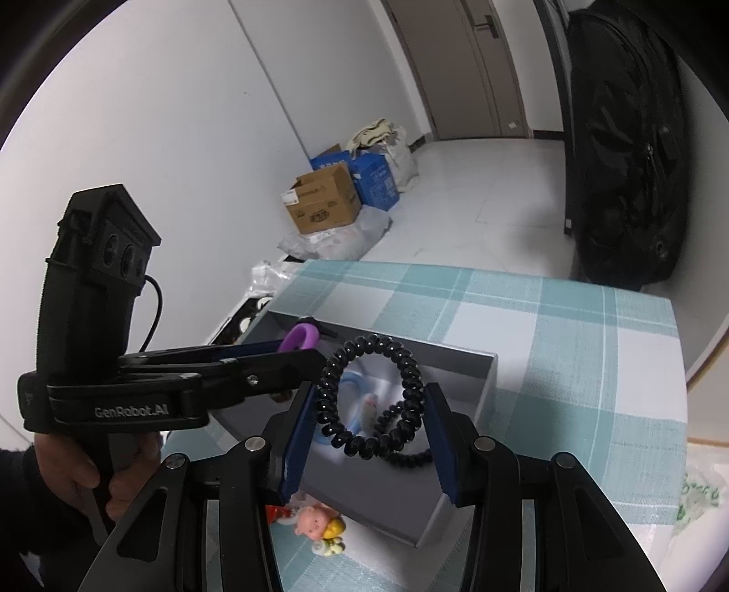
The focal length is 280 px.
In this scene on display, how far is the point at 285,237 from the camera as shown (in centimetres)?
119.9

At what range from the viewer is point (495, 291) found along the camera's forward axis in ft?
0.780

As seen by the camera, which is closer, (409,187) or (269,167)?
(269,167)

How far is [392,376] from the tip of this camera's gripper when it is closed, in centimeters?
7.0

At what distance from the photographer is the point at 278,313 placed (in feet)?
0.720

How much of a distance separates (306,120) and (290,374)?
57.30 inches

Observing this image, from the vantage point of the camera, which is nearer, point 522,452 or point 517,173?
point 522,452

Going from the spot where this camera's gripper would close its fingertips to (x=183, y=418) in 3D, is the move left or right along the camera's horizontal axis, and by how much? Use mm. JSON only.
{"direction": "left", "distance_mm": 65}

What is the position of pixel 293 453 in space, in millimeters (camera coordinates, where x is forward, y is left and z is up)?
(77, 24, -42)

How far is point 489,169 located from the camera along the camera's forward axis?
55.44 inches

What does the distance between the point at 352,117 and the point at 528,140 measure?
140.3 centimetres

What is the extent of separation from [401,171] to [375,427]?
4.930 feet

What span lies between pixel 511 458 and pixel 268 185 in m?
1.272

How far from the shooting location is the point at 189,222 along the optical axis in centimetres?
83.8

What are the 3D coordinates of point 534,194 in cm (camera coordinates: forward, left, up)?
(108.8, -78.3, 58.1)

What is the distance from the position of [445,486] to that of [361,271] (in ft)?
0.913

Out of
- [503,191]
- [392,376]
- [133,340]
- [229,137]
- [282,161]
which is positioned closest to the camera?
[392,376]

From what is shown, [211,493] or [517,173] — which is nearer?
[211,493]

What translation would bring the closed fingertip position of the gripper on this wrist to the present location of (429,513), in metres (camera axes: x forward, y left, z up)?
(0.004, -0.033, -0.080)

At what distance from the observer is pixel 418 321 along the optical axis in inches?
9.74

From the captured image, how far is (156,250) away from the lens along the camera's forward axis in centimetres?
75.5

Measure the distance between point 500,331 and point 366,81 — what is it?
1979 millimetres

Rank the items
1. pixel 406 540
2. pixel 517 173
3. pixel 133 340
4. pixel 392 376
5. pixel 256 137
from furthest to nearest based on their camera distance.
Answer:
pixel 517 173, pixel 256 137, pixel 133 340, pixel 392 376, pixel 406 540

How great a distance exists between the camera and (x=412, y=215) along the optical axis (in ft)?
4.158

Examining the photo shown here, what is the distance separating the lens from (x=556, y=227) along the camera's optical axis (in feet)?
2.918

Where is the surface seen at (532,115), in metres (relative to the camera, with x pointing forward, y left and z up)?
(1.500, -1.260, 1.562)

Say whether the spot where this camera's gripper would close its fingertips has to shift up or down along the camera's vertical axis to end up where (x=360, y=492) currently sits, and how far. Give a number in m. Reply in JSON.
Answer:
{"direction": "down", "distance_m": 0.077}
